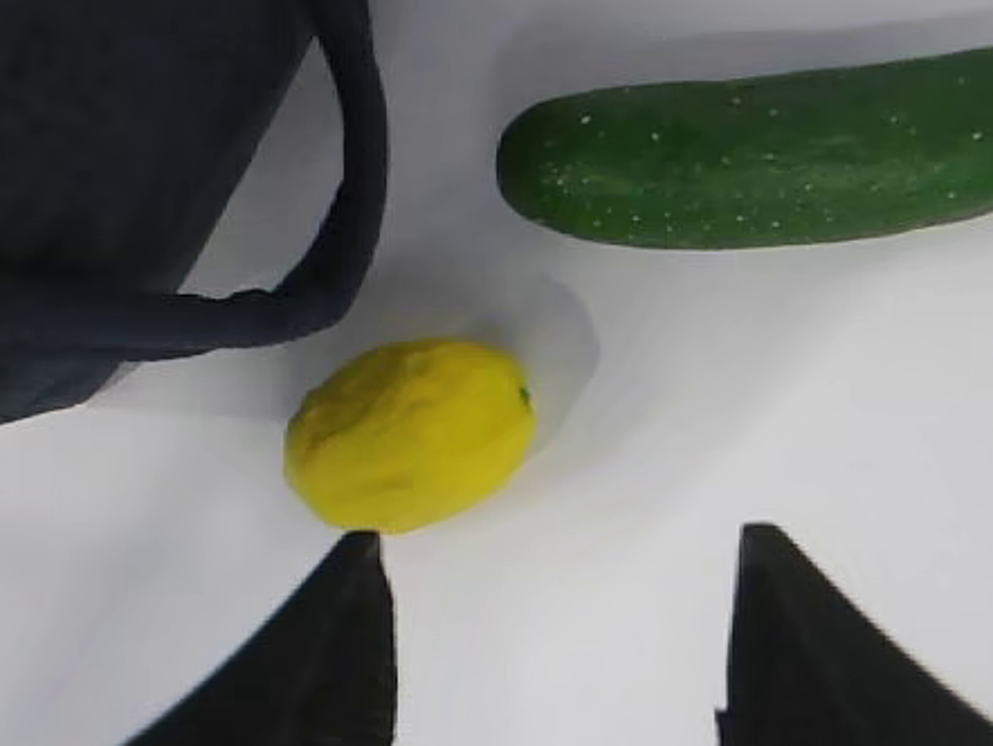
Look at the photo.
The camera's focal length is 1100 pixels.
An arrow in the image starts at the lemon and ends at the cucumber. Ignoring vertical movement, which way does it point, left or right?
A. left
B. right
B

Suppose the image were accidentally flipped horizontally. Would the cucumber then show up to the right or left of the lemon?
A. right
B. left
B

